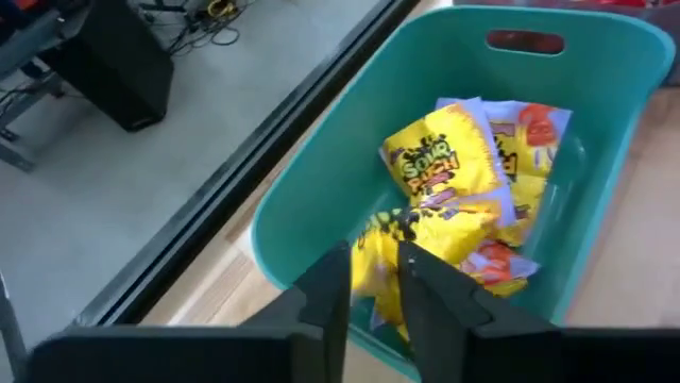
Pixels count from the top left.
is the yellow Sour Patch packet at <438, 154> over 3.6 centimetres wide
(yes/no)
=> Yes.
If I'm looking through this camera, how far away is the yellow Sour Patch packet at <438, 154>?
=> 20.6 centimetres.
